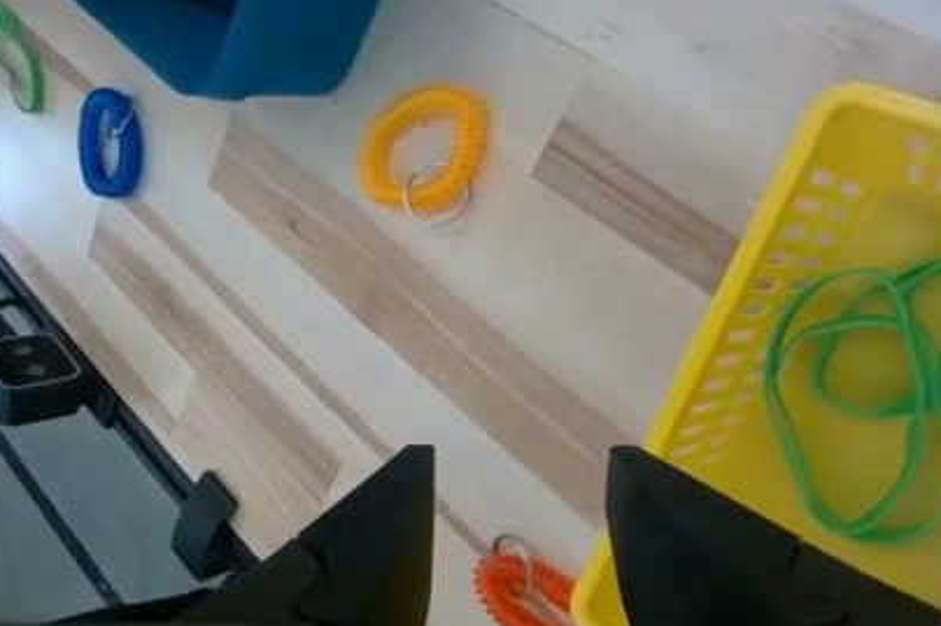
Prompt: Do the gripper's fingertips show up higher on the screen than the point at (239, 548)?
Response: Yes

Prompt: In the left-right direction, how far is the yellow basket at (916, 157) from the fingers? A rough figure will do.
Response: 10 centimetres to the right

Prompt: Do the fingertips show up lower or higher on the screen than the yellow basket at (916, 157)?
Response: Lower

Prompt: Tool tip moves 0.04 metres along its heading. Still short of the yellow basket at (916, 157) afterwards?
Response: Yes

